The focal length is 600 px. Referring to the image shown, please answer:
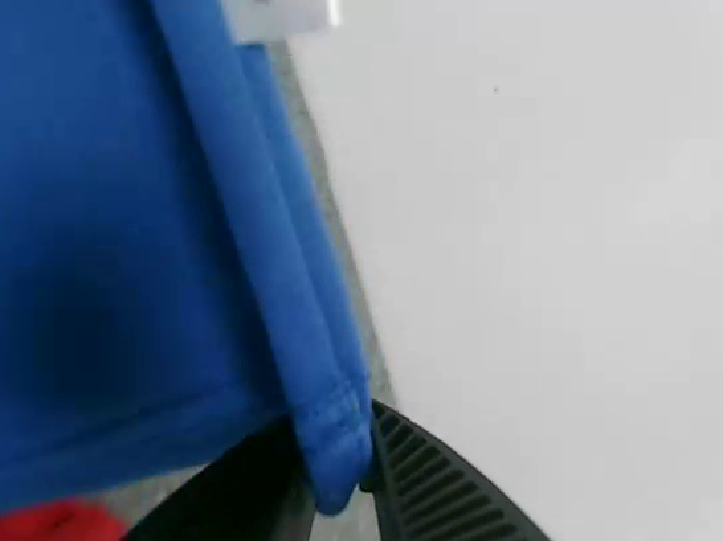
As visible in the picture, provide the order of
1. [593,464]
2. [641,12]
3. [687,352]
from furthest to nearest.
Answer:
[593,464] > [687,352] > [641,12]

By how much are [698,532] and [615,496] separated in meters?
0.08

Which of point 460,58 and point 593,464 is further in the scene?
point 593,464

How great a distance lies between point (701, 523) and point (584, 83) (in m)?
0.42

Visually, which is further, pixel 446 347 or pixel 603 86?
pixel 446 347

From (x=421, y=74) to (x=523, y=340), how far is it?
236 mm

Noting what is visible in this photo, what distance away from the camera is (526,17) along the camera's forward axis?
41.3 centimetres

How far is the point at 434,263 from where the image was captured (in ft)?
1.66

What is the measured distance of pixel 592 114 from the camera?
0.43 m

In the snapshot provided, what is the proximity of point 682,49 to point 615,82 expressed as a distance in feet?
0.15

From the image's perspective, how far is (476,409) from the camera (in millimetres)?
556

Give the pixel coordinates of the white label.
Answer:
(274,1)

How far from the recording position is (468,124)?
45.3cm

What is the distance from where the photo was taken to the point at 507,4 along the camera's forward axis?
0.41 m

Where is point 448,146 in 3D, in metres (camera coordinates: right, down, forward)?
(0.067, -0.096, 0.463)

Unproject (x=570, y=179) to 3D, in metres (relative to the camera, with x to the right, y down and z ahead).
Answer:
(0.158, -0.069, 0.449)

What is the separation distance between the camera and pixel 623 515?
0.56 m

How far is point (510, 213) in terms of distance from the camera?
1.547 ft
